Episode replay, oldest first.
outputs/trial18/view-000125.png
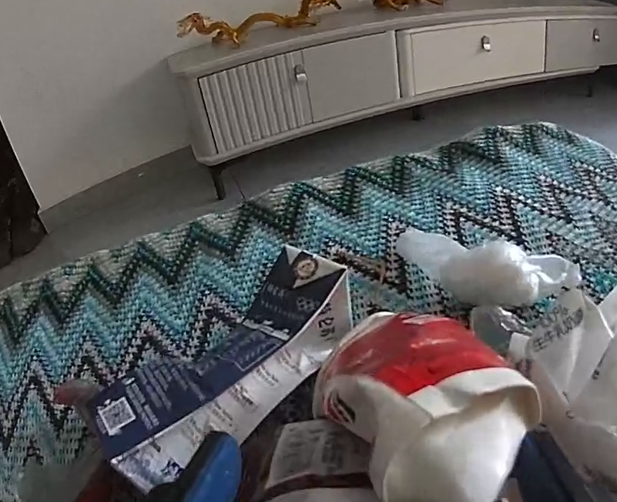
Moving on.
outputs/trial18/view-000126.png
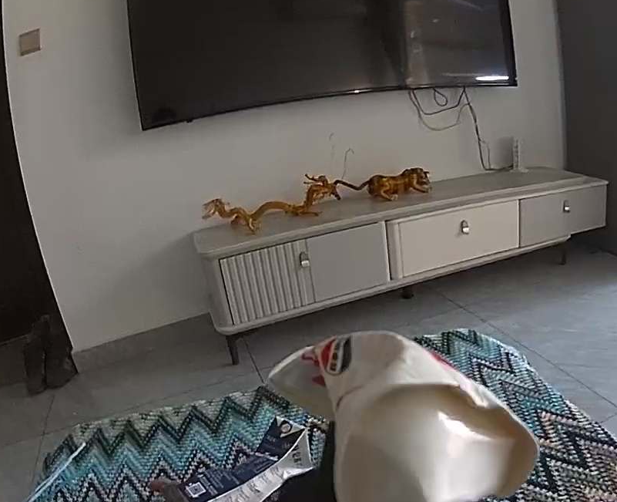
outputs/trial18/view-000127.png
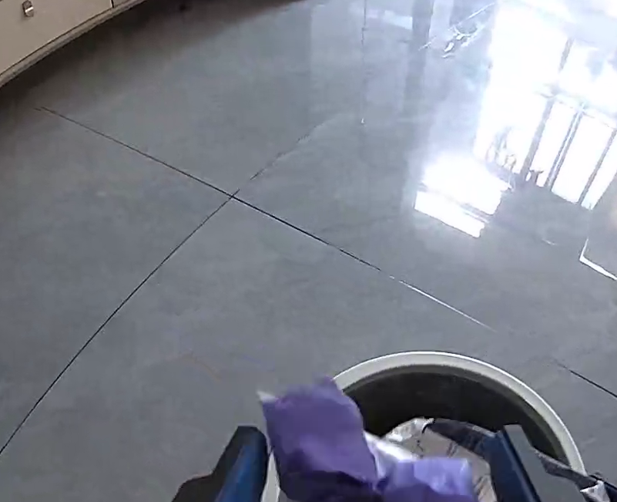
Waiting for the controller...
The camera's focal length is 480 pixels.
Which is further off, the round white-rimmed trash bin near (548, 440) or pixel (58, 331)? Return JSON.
{"value": "pixel (58, 331)"}

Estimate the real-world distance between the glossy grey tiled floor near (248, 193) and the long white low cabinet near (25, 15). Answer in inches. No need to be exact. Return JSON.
{"value_in": 37}

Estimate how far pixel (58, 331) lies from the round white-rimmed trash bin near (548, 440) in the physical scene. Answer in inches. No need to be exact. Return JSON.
{"value_in": 29}

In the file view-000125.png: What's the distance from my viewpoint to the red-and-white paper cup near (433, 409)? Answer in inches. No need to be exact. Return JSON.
{"value_in": 4}

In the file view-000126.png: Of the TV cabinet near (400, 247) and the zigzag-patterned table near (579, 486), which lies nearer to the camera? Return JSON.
{"value": "zigzag-patterned table"}

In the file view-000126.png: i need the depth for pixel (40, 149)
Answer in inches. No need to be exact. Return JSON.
{"value_in": 59}

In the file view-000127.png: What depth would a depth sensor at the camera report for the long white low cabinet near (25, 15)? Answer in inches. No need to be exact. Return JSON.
{"value_in": 42}

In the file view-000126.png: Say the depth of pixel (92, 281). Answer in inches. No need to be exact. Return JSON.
{"value_in": 65}

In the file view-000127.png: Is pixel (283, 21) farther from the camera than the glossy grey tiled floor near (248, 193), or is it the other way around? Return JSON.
{"value": "pixel (283, 21)"}

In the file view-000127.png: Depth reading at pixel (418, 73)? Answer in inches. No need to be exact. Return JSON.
{"value_in": 47}

